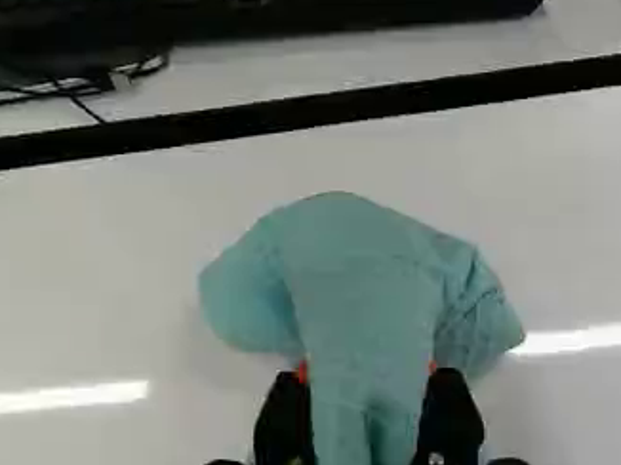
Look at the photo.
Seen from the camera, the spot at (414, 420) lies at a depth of 4.8 in.
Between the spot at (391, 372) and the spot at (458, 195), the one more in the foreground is the spot at (391, 372).
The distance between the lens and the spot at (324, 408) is 4.7 in.
